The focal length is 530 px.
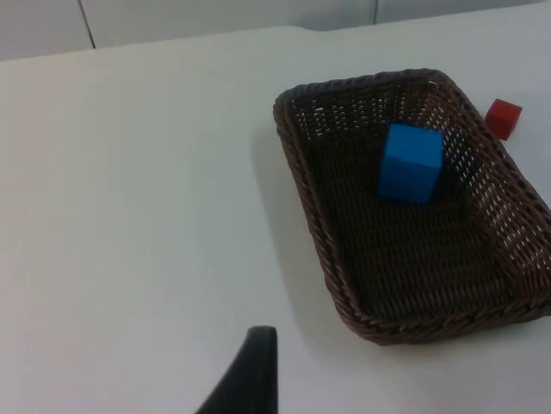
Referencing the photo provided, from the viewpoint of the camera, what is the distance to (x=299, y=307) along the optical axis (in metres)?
0.454

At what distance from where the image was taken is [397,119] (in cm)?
58.0

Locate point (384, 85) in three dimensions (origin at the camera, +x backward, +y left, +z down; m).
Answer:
(-0.552, -0.110, -0.136)

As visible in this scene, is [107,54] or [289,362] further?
[107,54]

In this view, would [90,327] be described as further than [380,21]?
No

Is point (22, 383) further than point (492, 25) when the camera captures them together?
No

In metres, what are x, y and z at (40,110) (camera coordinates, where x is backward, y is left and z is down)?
(-0.641, 0.286, -0.127)

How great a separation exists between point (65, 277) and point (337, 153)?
0.295 m

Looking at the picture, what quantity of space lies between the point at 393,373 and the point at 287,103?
0.894ft

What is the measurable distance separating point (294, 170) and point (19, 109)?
0.381 m

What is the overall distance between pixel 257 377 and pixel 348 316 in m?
0.262

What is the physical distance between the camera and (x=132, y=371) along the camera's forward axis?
42.1 centimetres

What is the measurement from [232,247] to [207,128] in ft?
0.581

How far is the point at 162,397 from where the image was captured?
1.336 ft

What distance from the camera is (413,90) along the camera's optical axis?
1.842 ft

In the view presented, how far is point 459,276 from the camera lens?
46.1 centimetres

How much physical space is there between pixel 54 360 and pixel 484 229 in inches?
15.33

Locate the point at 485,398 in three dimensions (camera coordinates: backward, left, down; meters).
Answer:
(-0.401, -0.155, 0.137)

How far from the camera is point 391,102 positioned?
1.856 feet

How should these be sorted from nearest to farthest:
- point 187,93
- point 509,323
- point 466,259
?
point 509,323 → point 466,259 → point 187,93

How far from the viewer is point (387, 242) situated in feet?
1.594

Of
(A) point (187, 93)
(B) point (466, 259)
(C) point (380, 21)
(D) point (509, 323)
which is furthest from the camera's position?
(C) point (380, 21)

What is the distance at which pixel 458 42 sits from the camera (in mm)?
720
